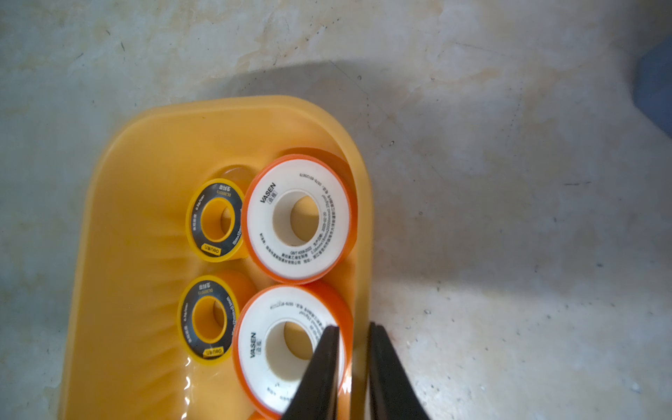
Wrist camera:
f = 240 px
width (the orange-rimmed roll at (295, 260)): 64 mm
